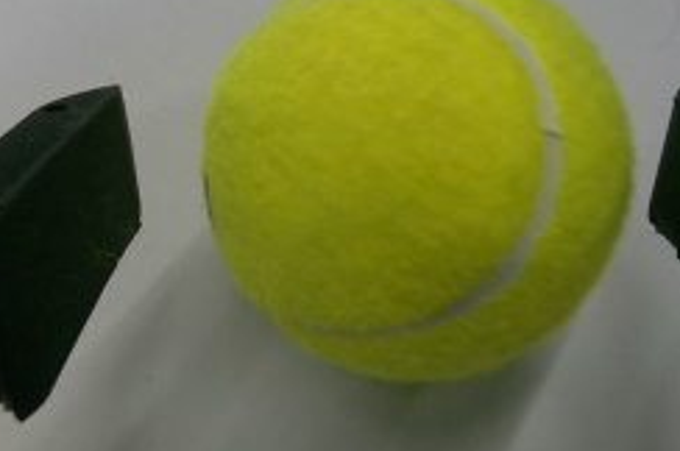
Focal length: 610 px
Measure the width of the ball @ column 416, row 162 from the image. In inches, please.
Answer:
2.2 inches
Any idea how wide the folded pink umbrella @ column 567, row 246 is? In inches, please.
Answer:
no folded pink umbrella in view
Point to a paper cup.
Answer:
paper cup not found
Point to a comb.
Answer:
no comb in this image
